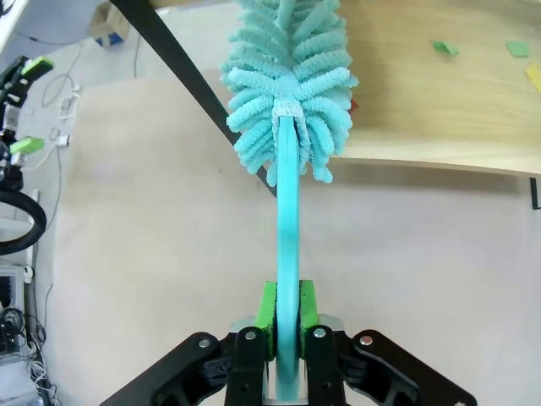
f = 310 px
the duster handle @ (287, 221) distance from the spot at (448, 231) (centimetres):
33
the duster handle @ (287, 221) depth estimate (centimetres):
12
larger camera distance the spot at (230, 147) or the spot at (448, 231):
spot at (230, 147)
direct distance the spot at (142, 256)–the spot at (245, 33) (centimetres):
38
camera-nearest of the spot at (142, 256) and the spot at (391, 142):
spot at (391, 142)
